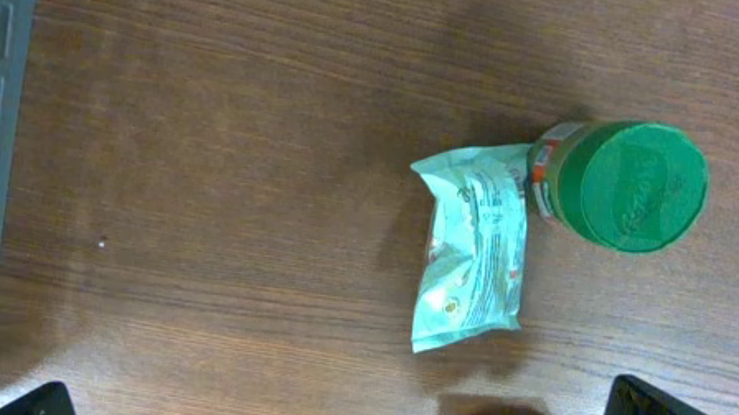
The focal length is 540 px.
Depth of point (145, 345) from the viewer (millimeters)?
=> 347
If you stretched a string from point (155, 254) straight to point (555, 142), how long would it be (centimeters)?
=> 25.4
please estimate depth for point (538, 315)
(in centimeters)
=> 36.8
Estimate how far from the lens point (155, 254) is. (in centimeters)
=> 33.8
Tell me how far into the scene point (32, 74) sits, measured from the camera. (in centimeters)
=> 31.5
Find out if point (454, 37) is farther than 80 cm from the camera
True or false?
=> false
